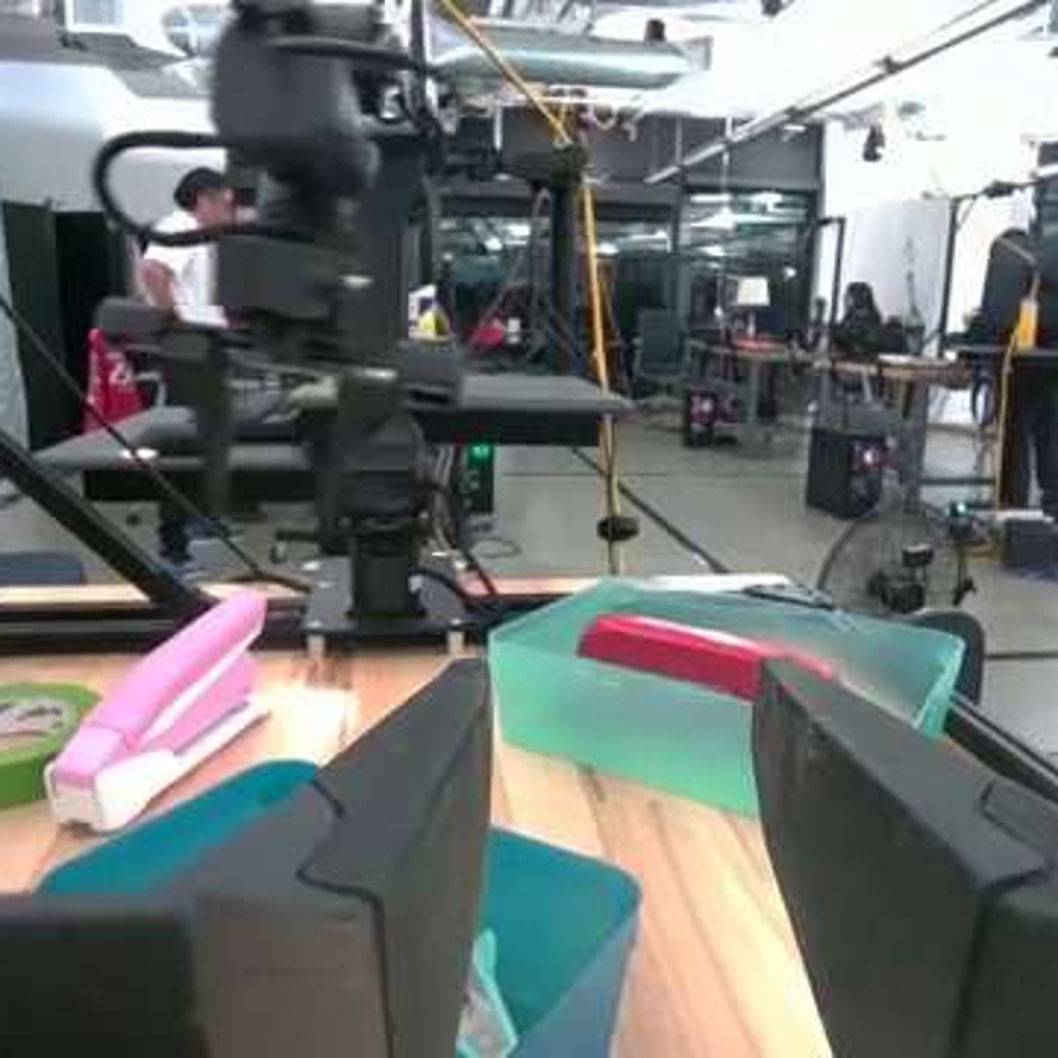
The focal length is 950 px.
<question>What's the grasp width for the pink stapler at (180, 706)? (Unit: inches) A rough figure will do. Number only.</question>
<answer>3</answer>
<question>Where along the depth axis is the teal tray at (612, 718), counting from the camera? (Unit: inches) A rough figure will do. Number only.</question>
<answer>21</answer>
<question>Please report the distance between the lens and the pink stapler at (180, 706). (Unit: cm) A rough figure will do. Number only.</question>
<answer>53</answer>
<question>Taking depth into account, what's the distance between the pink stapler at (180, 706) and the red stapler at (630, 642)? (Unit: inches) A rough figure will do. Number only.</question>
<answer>10</answer>
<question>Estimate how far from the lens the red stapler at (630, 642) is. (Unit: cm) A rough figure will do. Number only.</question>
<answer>59</answer>
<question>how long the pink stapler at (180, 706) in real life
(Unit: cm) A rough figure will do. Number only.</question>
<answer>15</answer>
